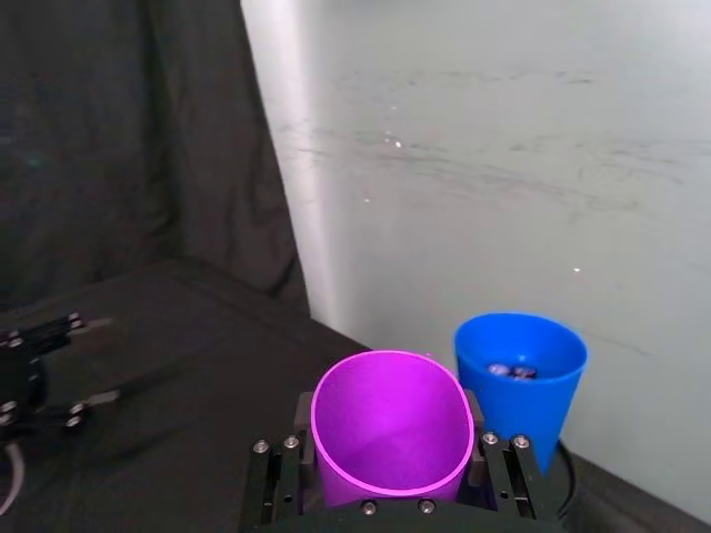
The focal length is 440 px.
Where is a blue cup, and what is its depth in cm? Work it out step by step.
Location: (529, 408)
Edge pixels: (457, 364), (570, 404)
Span in the image = √((570 − 457)² + (404 − 364)²) = 120 px
Physical span ≈ 5.3 cm
Depth = focal length × physical span / span in the image = 440 × 5.3 / 120 = 19.4 cm
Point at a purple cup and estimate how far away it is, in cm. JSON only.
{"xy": [391, 415], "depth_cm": 17.3}
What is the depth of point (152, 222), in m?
0.80
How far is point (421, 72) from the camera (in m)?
0.66
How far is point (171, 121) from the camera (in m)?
0.77
